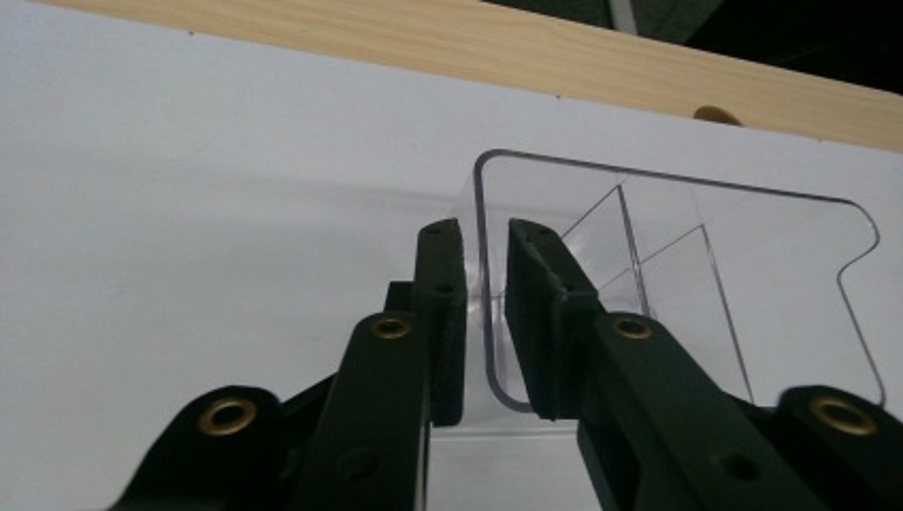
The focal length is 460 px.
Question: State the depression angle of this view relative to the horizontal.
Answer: 62 degrees.

